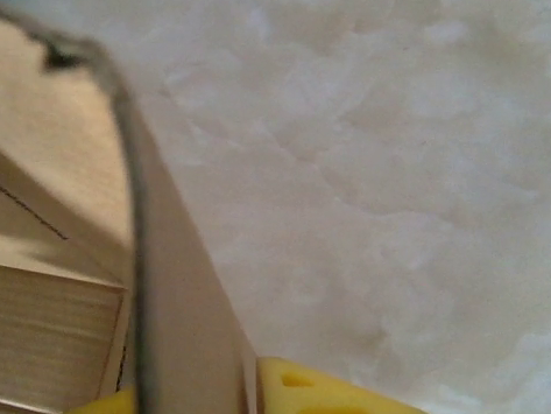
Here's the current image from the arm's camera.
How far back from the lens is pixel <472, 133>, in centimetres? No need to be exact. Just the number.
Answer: 18
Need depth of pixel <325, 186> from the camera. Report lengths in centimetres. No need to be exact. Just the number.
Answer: 18
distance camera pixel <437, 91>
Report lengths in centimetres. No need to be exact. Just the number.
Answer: 19
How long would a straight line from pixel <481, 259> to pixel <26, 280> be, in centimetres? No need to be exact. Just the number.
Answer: 17
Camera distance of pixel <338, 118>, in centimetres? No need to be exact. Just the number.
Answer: 19
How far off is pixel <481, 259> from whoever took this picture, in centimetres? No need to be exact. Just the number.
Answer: 17
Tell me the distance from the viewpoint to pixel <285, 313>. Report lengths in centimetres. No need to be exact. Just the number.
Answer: 17
